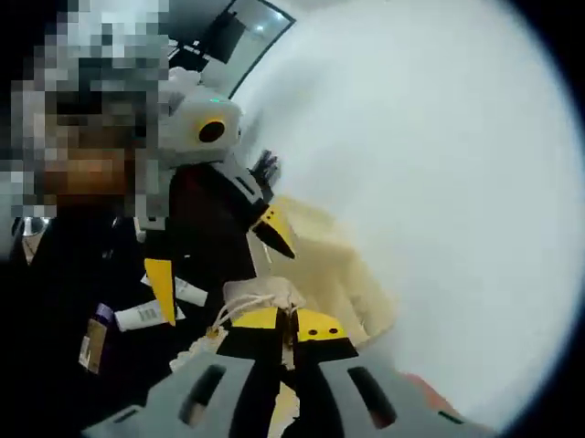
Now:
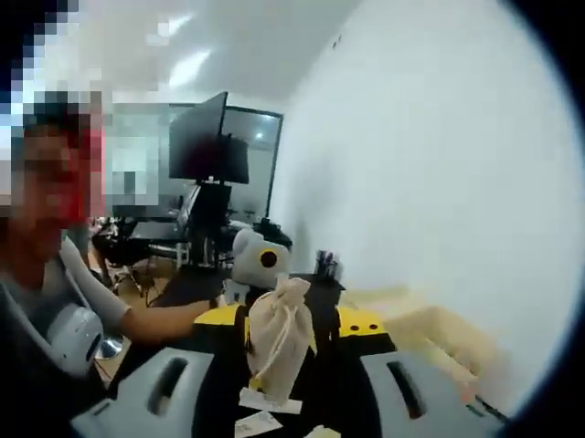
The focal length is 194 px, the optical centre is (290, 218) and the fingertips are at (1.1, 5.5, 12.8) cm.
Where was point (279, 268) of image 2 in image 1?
[223, 144]
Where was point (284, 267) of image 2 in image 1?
[229, 146]
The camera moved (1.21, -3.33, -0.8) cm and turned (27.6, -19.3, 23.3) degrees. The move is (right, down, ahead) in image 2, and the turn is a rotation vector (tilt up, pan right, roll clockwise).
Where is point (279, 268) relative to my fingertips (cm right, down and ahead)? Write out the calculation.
Match in image 1: (223, 144)
Lens distortion: too large to triangulate
Depth by eye ≈ 24.7 cm
Right of the camera ≈ -1.5 cm
Down from the camera ≈ 6.5 cm
Offset = (right, down, depth) - fingertips = (-1.5, 6.5, 24.7) - (1.1, 5.5, 12.8) = (-2.6, 1.0, 11.9) cm
Between the fingers? no
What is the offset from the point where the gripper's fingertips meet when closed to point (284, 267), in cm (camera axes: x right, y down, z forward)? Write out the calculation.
Match in image 1: (229, 146)
Lens distortion: too large to triangulate
Depth by eye ≈ 25.1 cm
Right of the camera ≈ -0.8 cm
Down from the camera ≈ 6.5 cm
Offset = (right, down, depth) - fingertips = (-0.8, 6.5, 25.1) - (1.1, 5.5, 12.8) = (-1.9, 1.0, 12.3) cm
Between the fingers? no
